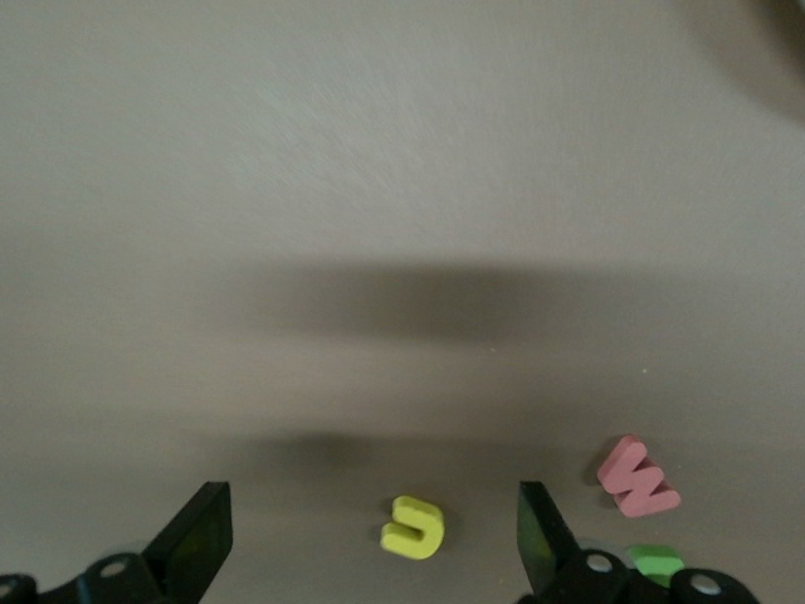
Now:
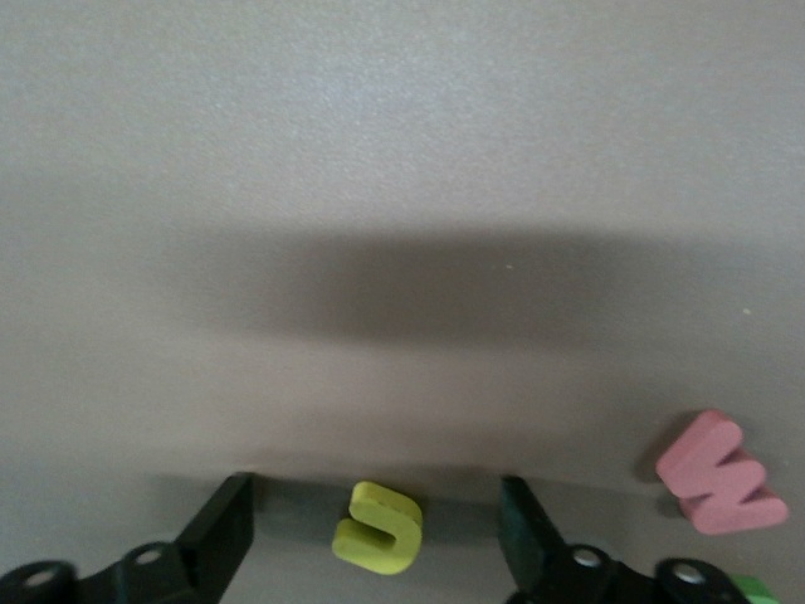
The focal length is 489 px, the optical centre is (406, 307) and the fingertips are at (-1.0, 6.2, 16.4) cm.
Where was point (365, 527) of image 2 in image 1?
[404, 527]
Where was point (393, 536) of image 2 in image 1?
[423, 532]
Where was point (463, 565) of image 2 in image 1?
[471, 549]
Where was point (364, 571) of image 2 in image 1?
[402, 558]
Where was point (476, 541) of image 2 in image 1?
[479, 532]
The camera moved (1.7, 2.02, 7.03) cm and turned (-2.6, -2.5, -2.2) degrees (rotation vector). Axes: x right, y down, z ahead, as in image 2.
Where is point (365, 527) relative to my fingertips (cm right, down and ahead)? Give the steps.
In image 1: (404, 527)
Lens distortion: small
Without the rotation = (404, 527) rotated by (2.6, 2.5, 2.2) degrees = (417, 501)
Shift in x = 417 - 365 = 52 px
Pixels from centre = 417 - 406 = 11 px
Depth = (focal length * move right - pixels from centre * move ahead) / shift = (489 * 1.7 - 11 * 7.03) / 52 = (831.3 - 77.33) / 52 = 753.97 / 52 = 14.5 cm
Right of the camera = (x - centre x) * depth / focal length = (365 - 406) * 14.5 / 489 = -1.2 cm
Down from the camera = (y - centre y) * depth / focal length = (527 - 307) * 14.5 / 489 = 6.5 cm
Offset = (right, down, depth) - fingertips = (-1.2, 6.5, 14.5) - (-1.0, 6.2, 16.4) = (-0.2, 0.3, -1.9) cm
Between the fingers? yes
